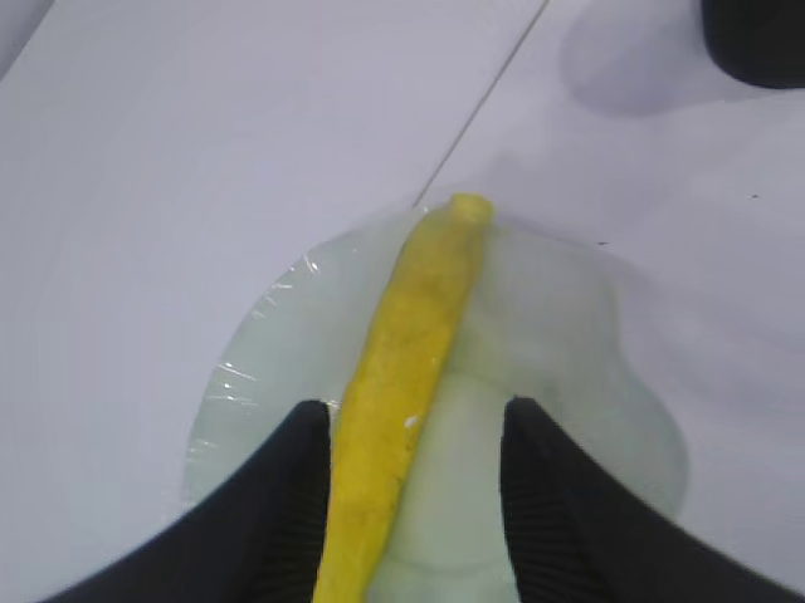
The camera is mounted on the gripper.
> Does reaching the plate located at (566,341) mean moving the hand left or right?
right
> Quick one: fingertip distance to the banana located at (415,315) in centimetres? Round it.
15
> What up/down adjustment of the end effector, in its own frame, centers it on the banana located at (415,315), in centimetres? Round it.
down by 4
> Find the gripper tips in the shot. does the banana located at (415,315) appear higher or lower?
higher
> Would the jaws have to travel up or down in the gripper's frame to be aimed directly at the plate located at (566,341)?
down
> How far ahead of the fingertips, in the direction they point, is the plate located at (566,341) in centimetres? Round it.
15
